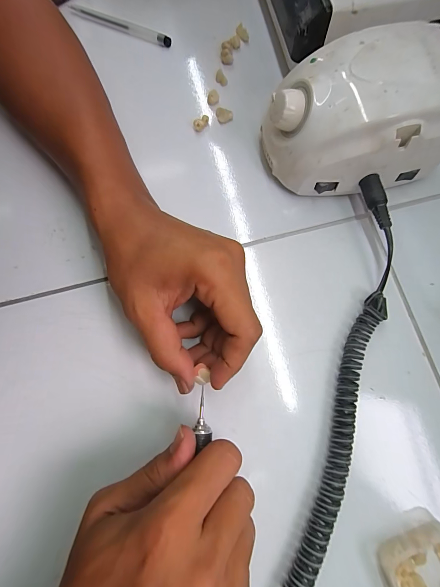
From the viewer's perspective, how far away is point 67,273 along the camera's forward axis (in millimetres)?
262

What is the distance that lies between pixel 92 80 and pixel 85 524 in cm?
32.4

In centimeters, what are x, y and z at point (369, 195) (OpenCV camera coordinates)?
(12.3, -8.0, 23.5)

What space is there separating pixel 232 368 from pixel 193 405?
6.3 cm

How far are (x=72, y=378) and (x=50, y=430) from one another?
1.59 inches

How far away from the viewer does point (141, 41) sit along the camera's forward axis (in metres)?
0.327

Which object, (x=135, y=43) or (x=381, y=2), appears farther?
(x=135, y=43)

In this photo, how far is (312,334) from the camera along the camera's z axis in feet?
0.795

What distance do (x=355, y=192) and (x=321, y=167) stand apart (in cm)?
5.1

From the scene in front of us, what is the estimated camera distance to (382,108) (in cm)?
20.0

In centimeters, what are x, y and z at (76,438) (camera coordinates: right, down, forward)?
(-10.9, 11.0, 22.8)

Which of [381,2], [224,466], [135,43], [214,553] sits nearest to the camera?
[214,553]

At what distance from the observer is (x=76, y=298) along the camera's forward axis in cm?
25.6

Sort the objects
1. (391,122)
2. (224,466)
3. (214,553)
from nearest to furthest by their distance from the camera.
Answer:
(214,553)
(224,466)
(391,122)

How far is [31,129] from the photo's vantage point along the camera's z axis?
25.5cm

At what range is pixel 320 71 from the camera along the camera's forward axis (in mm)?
215

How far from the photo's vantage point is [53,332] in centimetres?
25.0

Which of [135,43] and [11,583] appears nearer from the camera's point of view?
[11,583]

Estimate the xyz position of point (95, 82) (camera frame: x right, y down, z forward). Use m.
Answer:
(-0.107, -0.183, 0.252)

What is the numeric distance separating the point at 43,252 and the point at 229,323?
0.195 m

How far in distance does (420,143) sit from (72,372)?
0.323 m

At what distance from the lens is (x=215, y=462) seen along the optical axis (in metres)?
0.172

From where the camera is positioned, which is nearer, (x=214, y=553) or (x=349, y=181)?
(x=214, y=553)
